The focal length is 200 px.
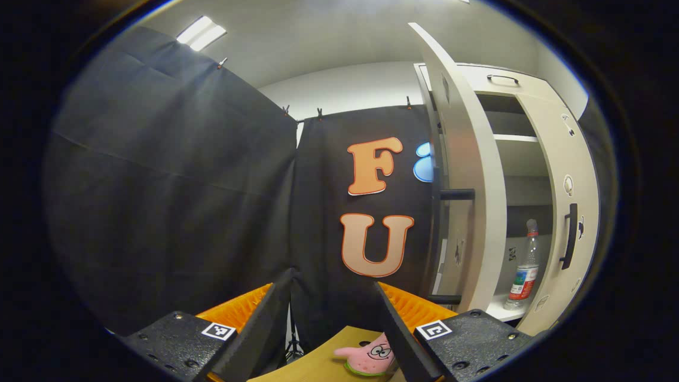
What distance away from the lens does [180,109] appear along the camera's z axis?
1.271 feet

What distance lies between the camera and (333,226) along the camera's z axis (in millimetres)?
852

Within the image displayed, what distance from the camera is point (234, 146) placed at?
60.8 centimetres

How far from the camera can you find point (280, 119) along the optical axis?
886 millimetres

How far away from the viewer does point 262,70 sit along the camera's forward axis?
173.2 cm

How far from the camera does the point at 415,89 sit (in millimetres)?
1288

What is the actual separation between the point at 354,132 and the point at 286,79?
1.72m

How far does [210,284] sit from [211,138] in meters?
0.55

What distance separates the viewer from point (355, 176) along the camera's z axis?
2.834 feet

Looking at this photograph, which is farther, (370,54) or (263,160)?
(370,54)

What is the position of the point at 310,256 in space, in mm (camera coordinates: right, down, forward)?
(-129, 338, 818)

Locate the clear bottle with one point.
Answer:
(525, 269)

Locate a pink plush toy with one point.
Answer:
(366, 358)

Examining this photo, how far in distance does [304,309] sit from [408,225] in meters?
0.66

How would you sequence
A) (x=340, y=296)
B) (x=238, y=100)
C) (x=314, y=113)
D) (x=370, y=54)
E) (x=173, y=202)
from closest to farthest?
1. (x=173, y=202)
2. (x=238, y=100)
3. (x=340, y=296)
4. (x=314, y=113)
5. (x=370, y=54)

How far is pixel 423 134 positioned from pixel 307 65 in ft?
5.74

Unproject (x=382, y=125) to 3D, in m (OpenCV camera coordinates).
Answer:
(0.215, -0.364, 0.880)

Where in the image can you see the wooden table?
(316, 376)

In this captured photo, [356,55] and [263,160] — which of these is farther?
[356,55]

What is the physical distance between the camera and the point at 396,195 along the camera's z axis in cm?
78.8
